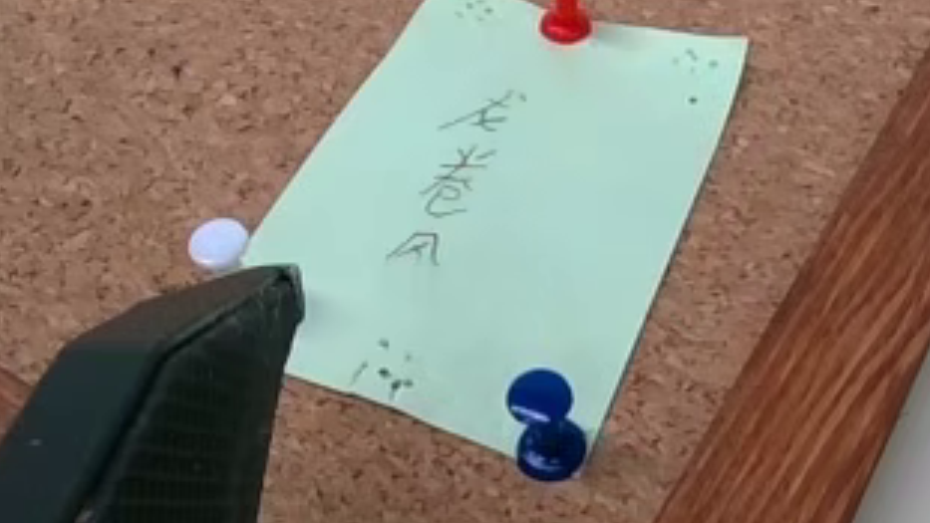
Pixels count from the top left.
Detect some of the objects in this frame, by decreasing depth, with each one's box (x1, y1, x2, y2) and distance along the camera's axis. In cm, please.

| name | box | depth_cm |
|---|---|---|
| white push pin | [188, 218, 251, 275] | 13.3 |
| blue push pin | [508, 368, 589, 481] | 12.6 |

